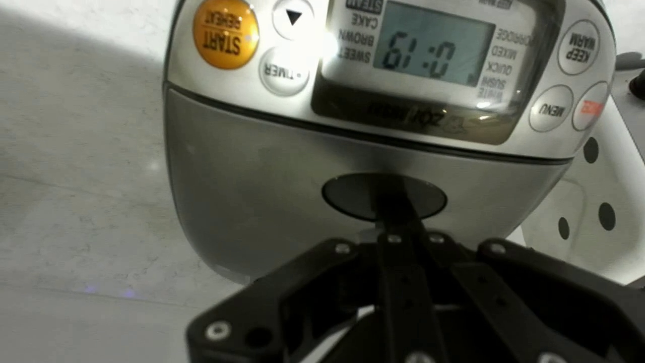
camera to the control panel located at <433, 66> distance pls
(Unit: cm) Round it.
That's 14 cm.
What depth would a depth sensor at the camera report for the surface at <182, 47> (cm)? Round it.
I'd say 14 cm.
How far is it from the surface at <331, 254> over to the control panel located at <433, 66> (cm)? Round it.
Close to 8 cm.
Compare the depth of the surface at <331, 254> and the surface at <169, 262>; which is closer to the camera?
The surface at <331, 254>, it seems.
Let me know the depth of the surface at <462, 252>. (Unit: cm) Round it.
About 12 cm.
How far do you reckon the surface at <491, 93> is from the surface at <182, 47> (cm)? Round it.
Estimated: 12 cm.
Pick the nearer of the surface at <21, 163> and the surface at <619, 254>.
The surface at <619, 254>, I think.
